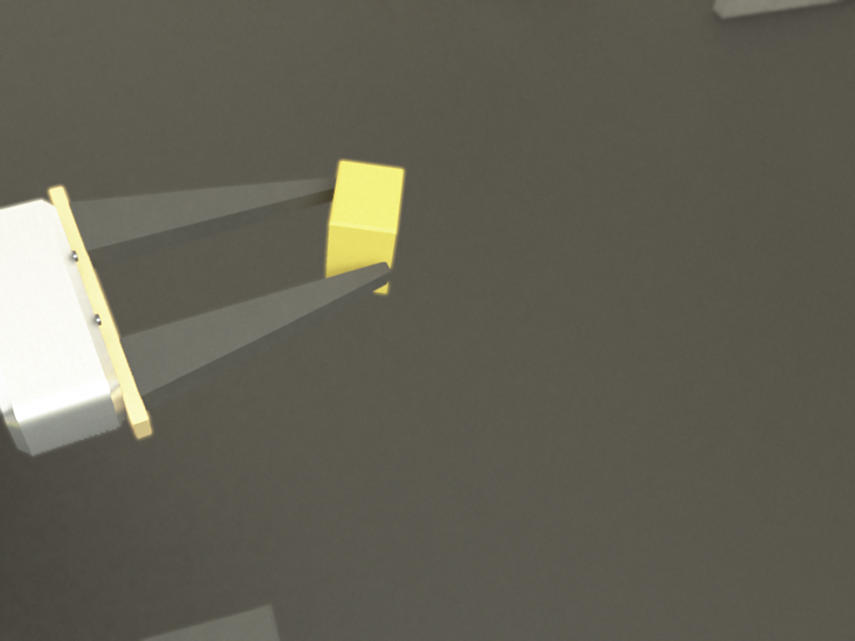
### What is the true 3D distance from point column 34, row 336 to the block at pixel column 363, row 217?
0.14 meters

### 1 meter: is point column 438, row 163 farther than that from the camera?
yes

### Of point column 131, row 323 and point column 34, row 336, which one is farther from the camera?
point column 131, row 323

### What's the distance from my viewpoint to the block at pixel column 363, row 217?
0.41 meters

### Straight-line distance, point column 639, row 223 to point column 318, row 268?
0.73 meters

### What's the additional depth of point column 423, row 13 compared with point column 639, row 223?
0.59 meters

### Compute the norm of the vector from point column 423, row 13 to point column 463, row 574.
1.76 meters

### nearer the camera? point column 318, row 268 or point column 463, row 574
point column 463, row 574

